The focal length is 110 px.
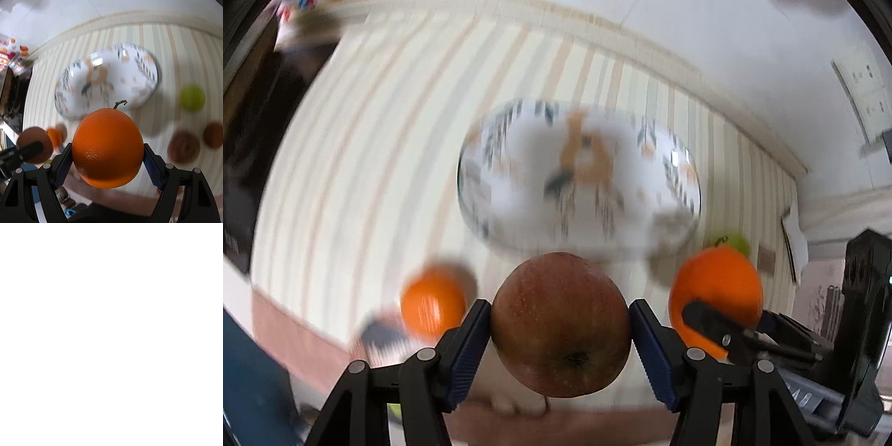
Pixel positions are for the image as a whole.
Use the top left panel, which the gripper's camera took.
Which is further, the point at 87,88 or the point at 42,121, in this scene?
the point at 42,121

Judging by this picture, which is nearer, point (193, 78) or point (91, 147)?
point (91, 147)

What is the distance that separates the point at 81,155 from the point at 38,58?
610 millimetres

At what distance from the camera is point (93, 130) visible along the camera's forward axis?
8.7 centimetres

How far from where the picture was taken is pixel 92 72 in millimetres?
252

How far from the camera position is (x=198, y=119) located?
0.516 feet

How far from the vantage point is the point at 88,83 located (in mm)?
253

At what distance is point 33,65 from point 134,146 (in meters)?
0.65

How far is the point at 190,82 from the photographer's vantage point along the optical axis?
172 millimetres

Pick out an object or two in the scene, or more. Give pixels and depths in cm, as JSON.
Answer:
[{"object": "green fruit", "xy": [191, 96], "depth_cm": 13.2}, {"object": "orange", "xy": [107, 151], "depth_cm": 7.9}]

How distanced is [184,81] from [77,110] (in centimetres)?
25.5

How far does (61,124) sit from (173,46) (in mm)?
367

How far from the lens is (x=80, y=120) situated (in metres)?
0.26

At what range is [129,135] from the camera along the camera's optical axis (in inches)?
3.48

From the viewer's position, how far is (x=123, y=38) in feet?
0.80

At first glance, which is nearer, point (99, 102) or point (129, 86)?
point (129, 86)

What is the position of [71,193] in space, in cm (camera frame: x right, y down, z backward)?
(-12.2, 25.7, -24.2)

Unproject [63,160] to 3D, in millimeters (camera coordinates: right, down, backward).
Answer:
(-40, 41, -75)
